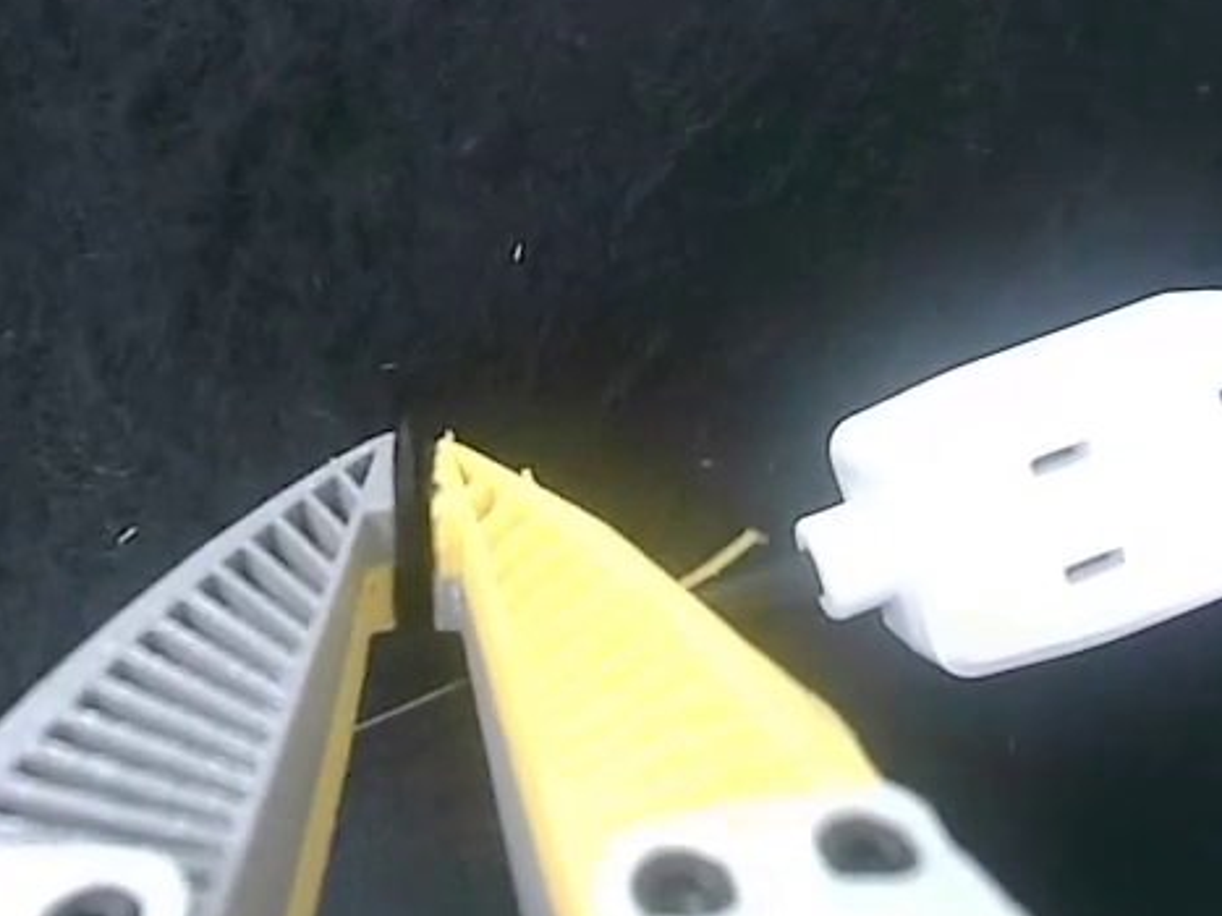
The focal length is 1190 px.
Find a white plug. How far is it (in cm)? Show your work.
Position in the image: (1097, 480)
Edge pixels: (1019, 345), (1123, 633)
Apparent span = √((1123 - 1019)² + (633 - 345)²) = 306 px
True span ≈ 3.1 cm
Depth = focal length × true span / apparent span = 1190 × 3.1 / 306 = 12.1 cm
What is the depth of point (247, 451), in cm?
13.1
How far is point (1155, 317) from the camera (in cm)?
12.6
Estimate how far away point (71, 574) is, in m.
0.129
